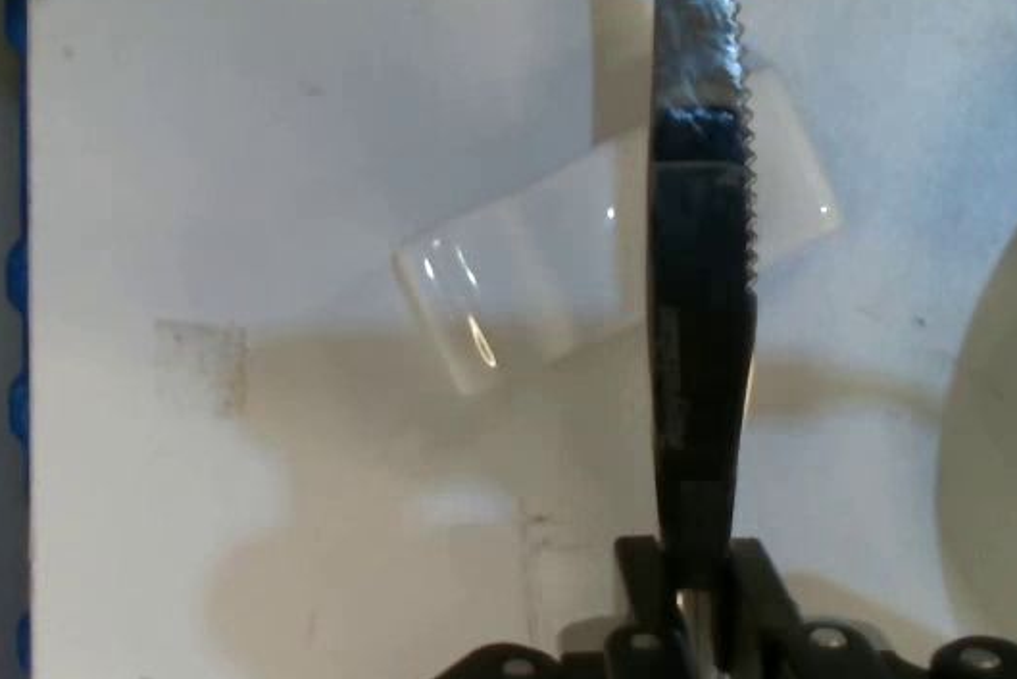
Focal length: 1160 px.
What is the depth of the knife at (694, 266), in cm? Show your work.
Actual size ≈ 1.3 cm
Edges: (648, 266), (752, 266)
Size in pixels = 752 − 648 = 104 px
Distance from the camera = focal length × actual size ÷ size in pixels = 1160 × 1.3 ÷ 104 = 14.5 cm
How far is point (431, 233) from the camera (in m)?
0.208
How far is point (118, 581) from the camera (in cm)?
24.4
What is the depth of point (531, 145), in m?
0.216
